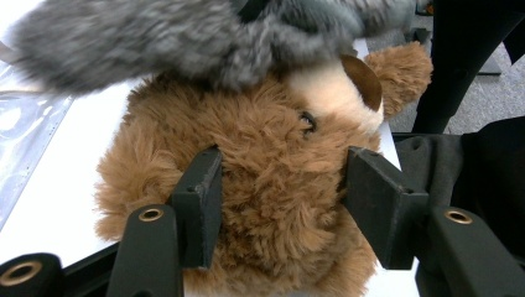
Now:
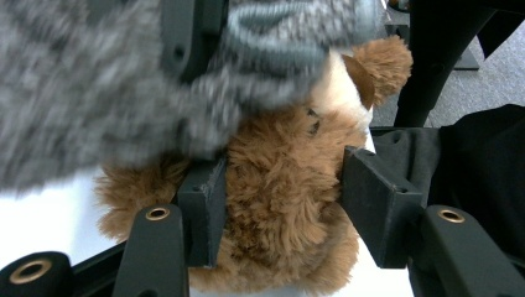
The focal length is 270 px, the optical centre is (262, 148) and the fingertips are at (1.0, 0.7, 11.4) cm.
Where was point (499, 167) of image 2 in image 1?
out of view
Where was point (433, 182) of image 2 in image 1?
[456, 191]
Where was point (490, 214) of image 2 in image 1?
[518, 226]
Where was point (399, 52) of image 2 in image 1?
[420, 57]
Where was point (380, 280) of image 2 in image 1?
[398, 291]
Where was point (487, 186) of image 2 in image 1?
[514, 196]
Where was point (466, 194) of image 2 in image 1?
[491, 204]
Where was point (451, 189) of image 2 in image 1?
[474, 199]
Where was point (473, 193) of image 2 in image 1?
[499, 203]
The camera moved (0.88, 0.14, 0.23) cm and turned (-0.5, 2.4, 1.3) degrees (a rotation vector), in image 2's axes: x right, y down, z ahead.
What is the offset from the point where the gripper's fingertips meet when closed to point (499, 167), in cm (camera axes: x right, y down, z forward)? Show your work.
In image 1: out of view, so can't triangulate
Estimated depth: about 24.3 cm
Right of the camera: about 21.6 cm
Down from the camera: about 1.7 cm
From the fingertips = (right, down, depth) - fingertips = (21.6, 1.7, 24.3) - (1.0, 0.7, 11.4) = (20.6, 1.0, 12.9) cm
Is that point where the fingertips would close? no
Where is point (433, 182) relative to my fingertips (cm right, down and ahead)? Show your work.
In image 1: (456, 191)
Lens distortion: small
Corrected for the turn = (456, 191) rotated by (0.5, -2.4, -1.3) degrees = (440, 183)
Parallax in x = 440 - 433 = 7 px, too small to triangulate
Estimated depth: about 29.6 cm
Right of the camera: about 19.0 cm
Down from the camera: about 3.8 cm
From the fingertips = (right, down, depth) - fingertips = (19.0, 3.8, 29.6) - (1.0, 0.7, 11.4) = (18.0, 3.1, 18.2) cm
Is that point where the fingertips would close? no
